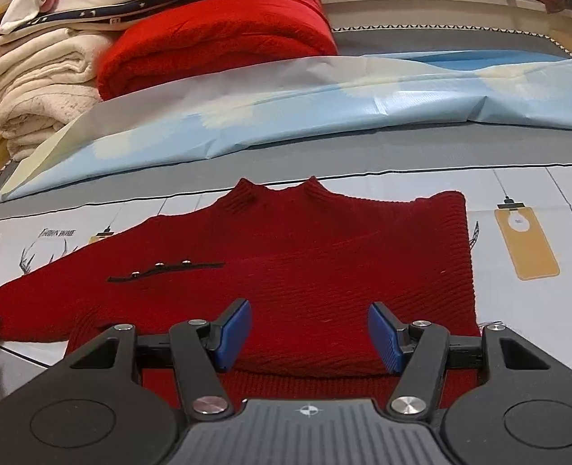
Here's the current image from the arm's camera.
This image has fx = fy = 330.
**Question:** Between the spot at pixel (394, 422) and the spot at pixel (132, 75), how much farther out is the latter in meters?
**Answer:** 0.599 m

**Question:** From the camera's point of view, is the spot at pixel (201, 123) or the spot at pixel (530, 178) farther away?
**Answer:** The spot at pixel (201, 123)

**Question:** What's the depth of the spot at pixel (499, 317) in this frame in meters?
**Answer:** 0.274 m

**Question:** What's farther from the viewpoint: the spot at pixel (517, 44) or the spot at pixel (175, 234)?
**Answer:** The spot at pixel (517, 44)

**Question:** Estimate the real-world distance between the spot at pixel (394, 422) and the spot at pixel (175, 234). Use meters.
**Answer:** 0.418 m

